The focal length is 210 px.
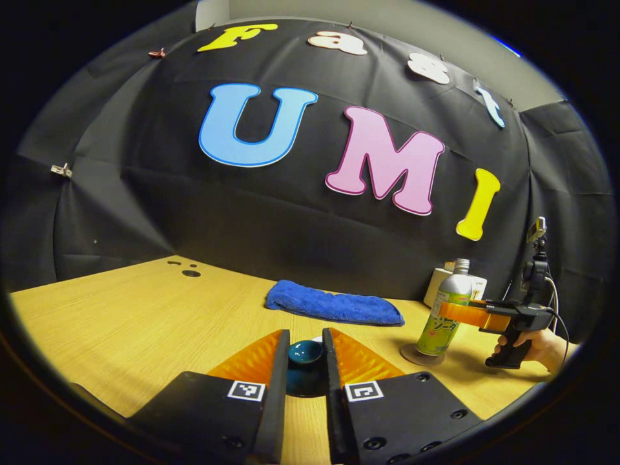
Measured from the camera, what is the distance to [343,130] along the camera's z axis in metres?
0.54

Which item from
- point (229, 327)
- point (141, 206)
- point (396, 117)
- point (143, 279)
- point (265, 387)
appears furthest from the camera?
point (396, 117)

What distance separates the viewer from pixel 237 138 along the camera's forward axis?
1.654 ft

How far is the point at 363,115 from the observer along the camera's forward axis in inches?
21.09

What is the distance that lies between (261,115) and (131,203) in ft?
1.65

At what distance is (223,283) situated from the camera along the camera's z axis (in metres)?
0.49

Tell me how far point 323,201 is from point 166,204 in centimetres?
47.6

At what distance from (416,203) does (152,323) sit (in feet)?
2.31

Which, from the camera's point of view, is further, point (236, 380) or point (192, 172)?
point (192, 172)

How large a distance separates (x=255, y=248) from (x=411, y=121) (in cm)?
70.3

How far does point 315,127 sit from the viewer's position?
1.746 ft

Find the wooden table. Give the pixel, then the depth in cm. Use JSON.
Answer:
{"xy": [139, 323], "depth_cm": 19.1}

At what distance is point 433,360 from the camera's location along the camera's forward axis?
24.4 centimetres

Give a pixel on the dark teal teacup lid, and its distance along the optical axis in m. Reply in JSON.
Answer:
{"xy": [305, 355], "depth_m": 0.111}

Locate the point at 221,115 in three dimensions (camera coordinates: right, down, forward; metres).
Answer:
(-0.260, -0.400, 0.481)

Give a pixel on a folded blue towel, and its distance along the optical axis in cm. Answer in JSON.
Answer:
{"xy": [333, 303], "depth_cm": 45.5}

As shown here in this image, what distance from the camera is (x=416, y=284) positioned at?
62.9 cm

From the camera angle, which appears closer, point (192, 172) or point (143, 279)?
point (143, 279)

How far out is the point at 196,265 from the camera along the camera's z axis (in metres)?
0.57

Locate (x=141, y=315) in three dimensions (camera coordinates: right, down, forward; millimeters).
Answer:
(-257, 141, 211)
